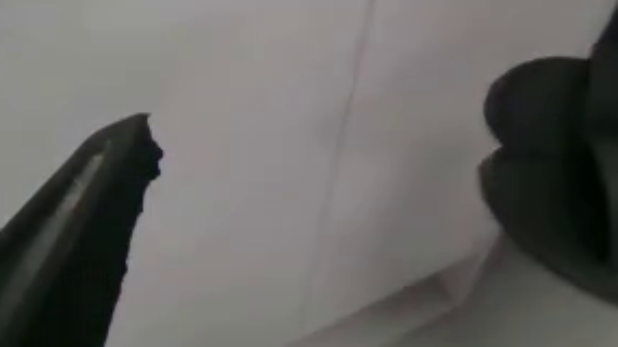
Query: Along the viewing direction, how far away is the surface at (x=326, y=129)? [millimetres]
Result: Close to 353 mm.
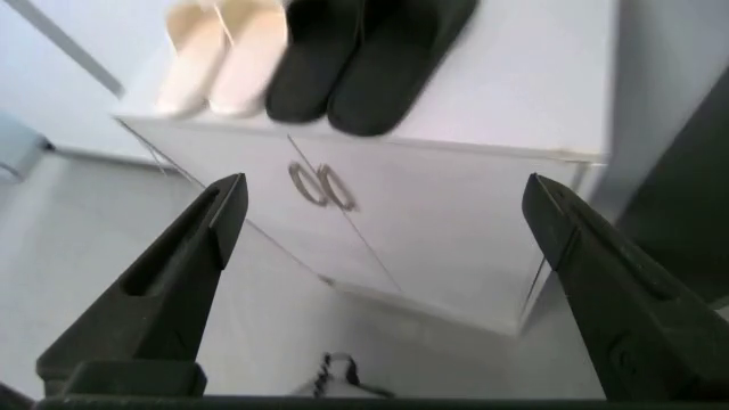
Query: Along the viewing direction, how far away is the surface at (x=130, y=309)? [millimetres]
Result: Close to 73 mm.
